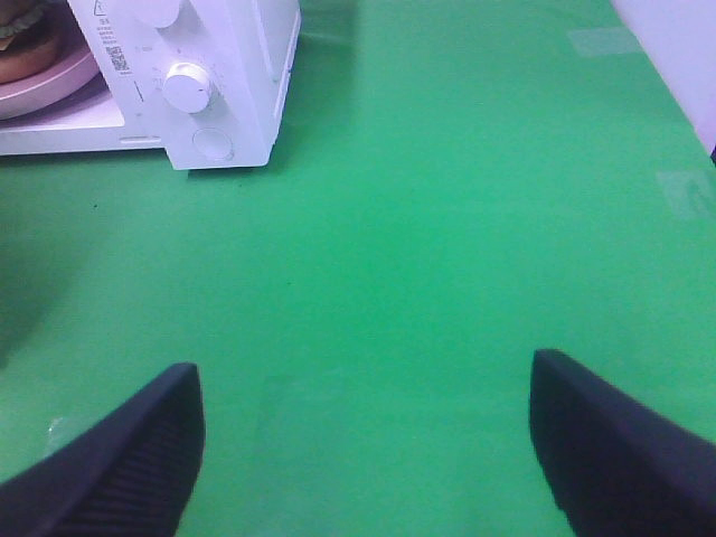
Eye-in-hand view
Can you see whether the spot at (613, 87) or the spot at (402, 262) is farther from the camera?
the spot at (613, 87)
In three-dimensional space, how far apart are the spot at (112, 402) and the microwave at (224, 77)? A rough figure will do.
approximately 0.26 metres
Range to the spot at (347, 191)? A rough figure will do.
approximately 0.52 metres
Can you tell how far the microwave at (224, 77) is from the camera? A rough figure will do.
approximately 0.45 metres
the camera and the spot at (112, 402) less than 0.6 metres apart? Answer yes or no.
yes
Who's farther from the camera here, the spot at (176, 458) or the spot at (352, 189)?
the spot at (352, 189)
